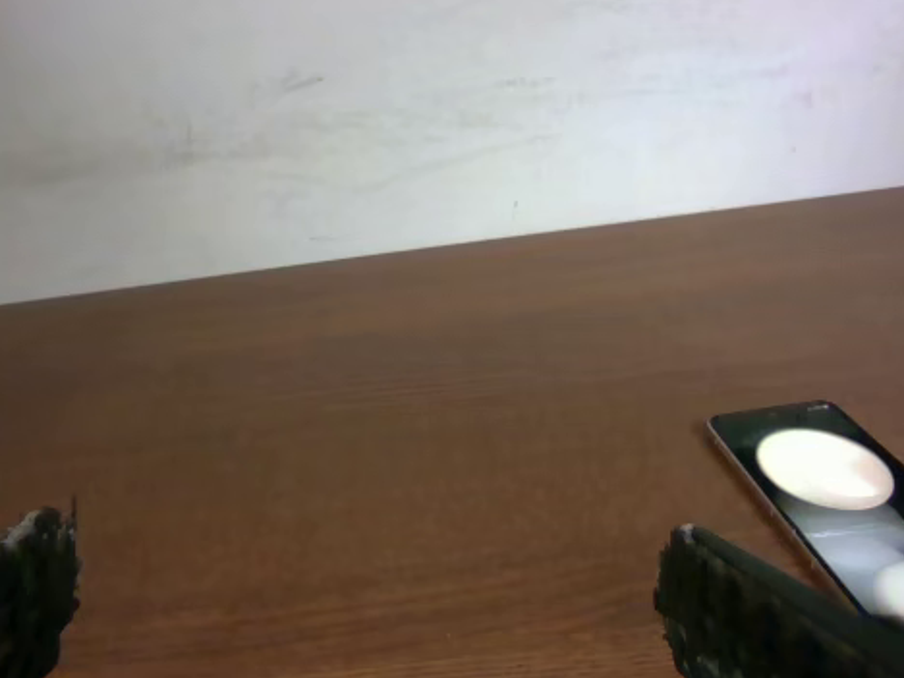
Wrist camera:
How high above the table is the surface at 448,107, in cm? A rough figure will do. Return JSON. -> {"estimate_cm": 13}
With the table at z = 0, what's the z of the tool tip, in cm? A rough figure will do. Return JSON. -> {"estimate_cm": 17}
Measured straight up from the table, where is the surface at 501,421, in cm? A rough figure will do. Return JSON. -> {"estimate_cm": 0}
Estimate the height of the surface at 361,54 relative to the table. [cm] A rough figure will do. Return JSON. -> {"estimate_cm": 19}
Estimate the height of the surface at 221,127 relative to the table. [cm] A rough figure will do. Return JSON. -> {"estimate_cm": 15}
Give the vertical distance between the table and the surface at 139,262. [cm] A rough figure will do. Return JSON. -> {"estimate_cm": 3}
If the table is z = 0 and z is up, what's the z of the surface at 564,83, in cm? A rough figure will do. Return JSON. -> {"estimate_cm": 14}
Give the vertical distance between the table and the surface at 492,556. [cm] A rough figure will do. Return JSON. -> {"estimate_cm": 0}
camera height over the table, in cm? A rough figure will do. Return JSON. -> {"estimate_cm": 25}
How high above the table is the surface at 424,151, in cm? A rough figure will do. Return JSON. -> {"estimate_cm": 10}
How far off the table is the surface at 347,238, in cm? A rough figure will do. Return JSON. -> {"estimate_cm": 2}
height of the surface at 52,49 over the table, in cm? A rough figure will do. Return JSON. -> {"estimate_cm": 23}
